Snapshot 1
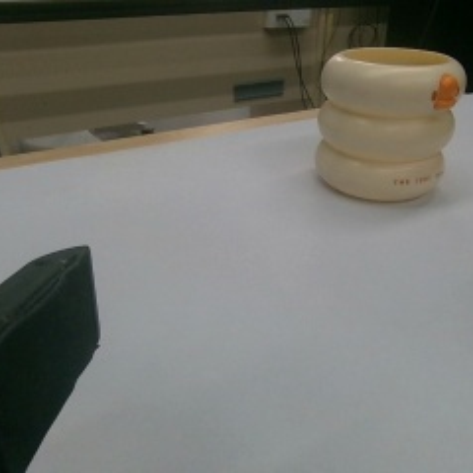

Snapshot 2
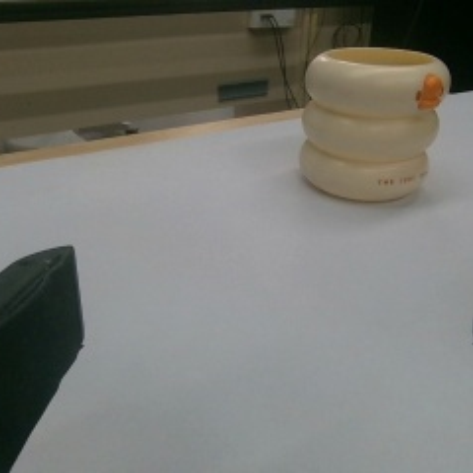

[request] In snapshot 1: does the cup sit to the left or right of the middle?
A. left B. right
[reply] B
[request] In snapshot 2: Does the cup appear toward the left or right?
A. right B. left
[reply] A
